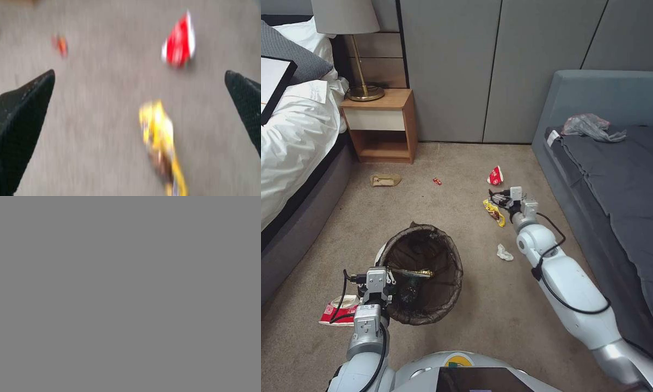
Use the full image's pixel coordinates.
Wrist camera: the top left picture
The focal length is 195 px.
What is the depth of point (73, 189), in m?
0.390
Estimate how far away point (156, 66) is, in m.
0.599
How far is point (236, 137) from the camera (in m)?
0.454
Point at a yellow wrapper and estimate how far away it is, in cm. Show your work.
Position in the image: (163, 149)
Edges: (149, 155), (175, 149)
Size in the image = sqrt((175 - 149)**2 + (155 - 149)**2) = 27 px
Physical size ~ 5.5 cm
Distance = focal length * physical size / size in the image = 195 * 5.5 / 27 = 39.7 cm
